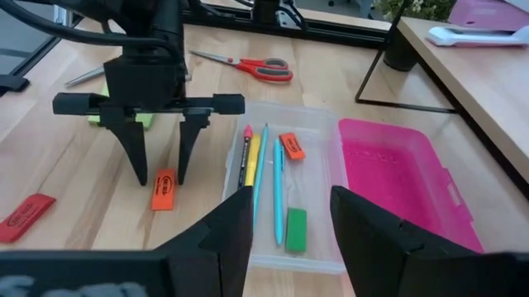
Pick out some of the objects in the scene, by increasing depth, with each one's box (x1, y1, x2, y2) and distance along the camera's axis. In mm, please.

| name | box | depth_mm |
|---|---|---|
| red eraser | [0, 194, 56, 243] | 258 |
| green block | [285, 208, 307, 253] | 283 |
| yellow marker | [245, 134, 261, 186] | 326 |
| blue pen | [254, 123, 268, 228] | 328 |
| clear plastic box | [222, 102, 347, 274] | 333 |
| blue pen | [274, 139, 284, 245] | 347 |
| orange eraser | [279, 133, 305, 160] | 364 |
| black pencil | [237, 125, 252, 189] | 365 |
| pink plastic lid | [339, 119, 484, 252] | 374 |
| red scissors | [190, 50, 293, 82] | 479 |

